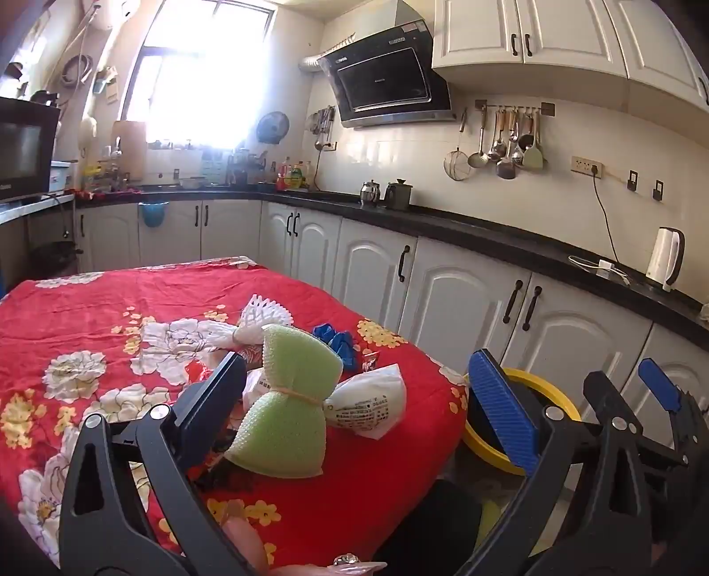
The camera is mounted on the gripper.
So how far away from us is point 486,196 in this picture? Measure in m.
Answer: Point 486,196 sits about 1.191 metres away.
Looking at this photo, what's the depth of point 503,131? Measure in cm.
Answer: 103.6 centimetres.
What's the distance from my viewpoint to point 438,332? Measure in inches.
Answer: 34.0 inches.
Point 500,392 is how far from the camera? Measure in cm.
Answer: 8.2 centimetres or so.
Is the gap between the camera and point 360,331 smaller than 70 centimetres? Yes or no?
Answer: yes
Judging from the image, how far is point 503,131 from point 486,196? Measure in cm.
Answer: It comes to 35.3 centimetres.
